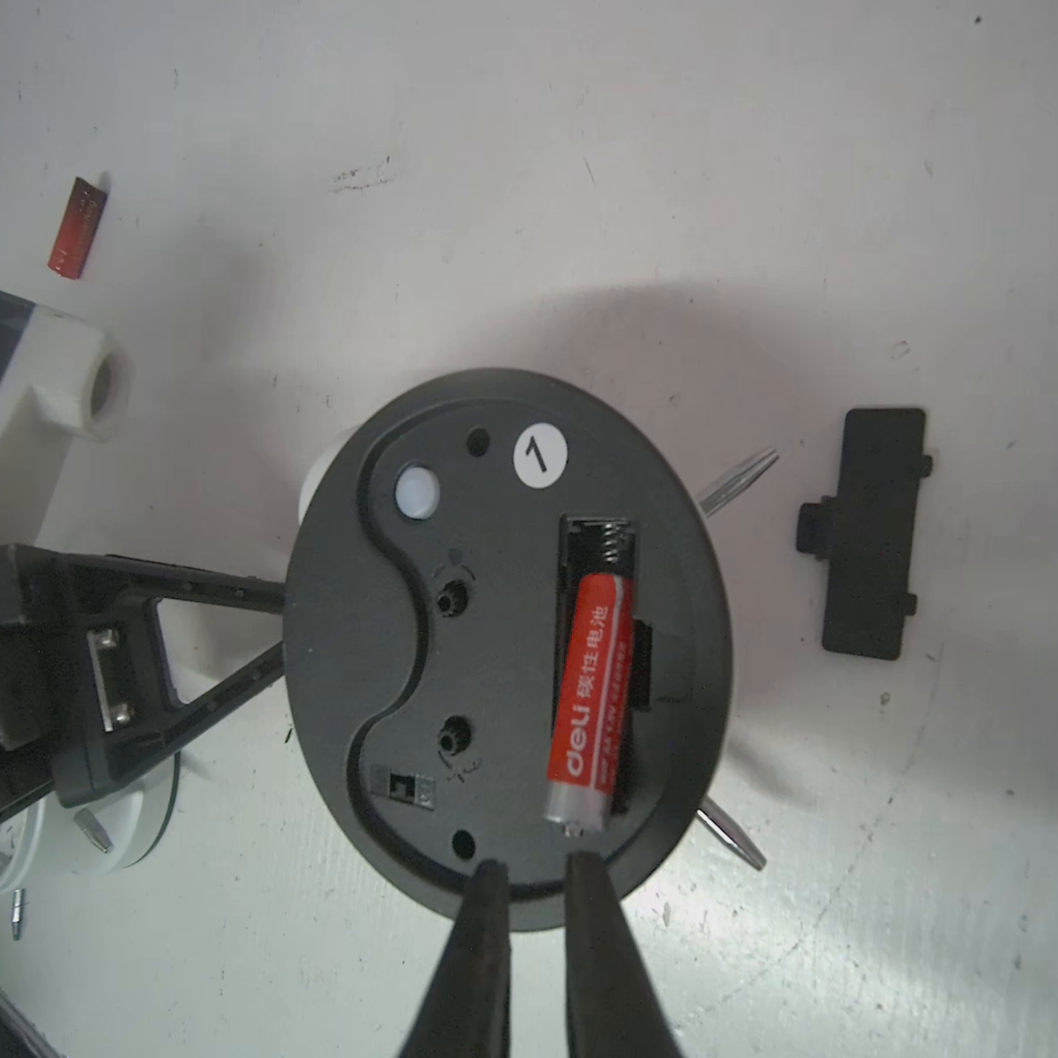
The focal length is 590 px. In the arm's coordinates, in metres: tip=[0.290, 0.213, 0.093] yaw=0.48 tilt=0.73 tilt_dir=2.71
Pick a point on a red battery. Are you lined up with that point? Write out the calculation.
Red battery: at (589, 697)
Where the gripper would land if lowered straight down: (553, 839)
Gap right in the image ≈ 0.007 m
Gap up in the image ≈ 0.027 m
Image right, in the arm's axes = (cos(yaw), sin(yaw)) = (cos(0.48), sin(0.48)) = (0.887, 0.462)
Image up, in the arm's axes = (-sin(yaw), cos(yaw)) = (-0.462, 0.887)
Move = gap right · image right + gap up · image up = 0.007 · (0.887, 0.462) + 0.027 · (-0.462, 0.887) = (-0.006, 0.027) m
Target = tip + move = (0.290, 0.213) + (-0.006, 0.027) = (0.284, 0.240) m
Distance to move = √((-0.006)² + 0.027²) = 0.028 m
Lined up (within 0.02 m)? 0.028 ≥ 0.02, so no
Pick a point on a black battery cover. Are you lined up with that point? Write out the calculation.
Black battery cover: at (873, 532)
Where the gripper would land if lowered straight down: (553, 839)
Gap right in the image ≈ 0.059 m
Gap up in the image ≈ 0.061 m
Image right, in the arm's axes = (cos(yaw), sin(yaw)) = (cos(0.48), sin(0.48)) = (0.887, 0.462)
Image up, in the arm's axes = (-sin(yaw), cos(yaw)) = (-0.462, 0.887)
Move = gap right · image right + gap up · image up = 0.059 · (0.887, 0.462) + 0.061 · (-0.462, 0.887) = (0.024, 0.081) m
Target = tip + move = (0.290, 0.213) + (0.024, 0.081) = (0.314, 0.294) m
Distance to move = √(0.024² + 0.081²) = 0.084 m
Lined up (within 0.02 m)? 0.084 ≥ 0.02, so no
